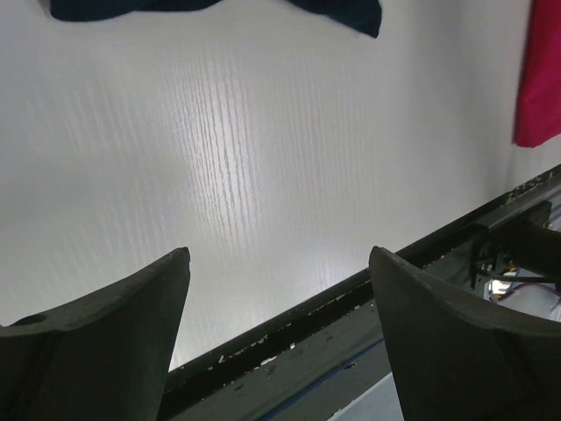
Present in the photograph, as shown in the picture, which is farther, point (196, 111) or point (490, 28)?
point (490, 28)

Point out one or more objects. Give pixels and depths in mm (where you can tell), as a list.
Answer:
- navy t-shirt (131,6)
- rail (351,303): 324 mm

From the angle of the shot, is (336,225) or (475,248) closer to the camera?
(336,225)

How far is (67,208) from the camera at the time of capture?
168 mm

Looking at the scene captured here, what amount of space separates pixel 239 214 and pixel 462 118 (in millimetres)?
260

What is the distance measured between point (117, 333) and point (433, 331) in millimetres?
79

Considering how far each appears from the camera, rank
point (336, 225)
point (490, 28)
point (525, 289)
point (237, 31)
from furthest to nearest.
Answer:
point (525, 289), point (490, 28), point (336, 225), point (237, 31)

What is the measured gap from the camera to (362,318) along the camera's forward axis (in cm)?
33.4

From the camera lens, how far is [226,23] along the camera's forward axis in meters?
0.186

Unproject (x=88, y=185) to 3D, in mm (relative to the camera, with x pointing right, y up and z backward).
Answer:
(-100, 14, -171)

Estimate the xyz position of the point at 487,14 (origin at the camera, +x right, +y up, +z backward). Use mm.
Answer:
(195, 189, -315)

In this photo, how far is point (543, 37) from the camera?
1.158 feet

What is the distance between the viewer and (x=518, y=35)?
0.352m

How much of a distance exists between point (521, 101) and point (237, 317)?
39.8 centimetres

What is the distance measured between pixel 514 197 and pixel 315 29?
0.412 meters

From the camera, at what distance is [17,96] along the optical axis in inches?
5.71

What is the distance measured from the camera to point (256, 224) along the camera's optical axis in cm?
23.7

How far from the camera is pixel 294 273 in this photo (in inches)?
10.67
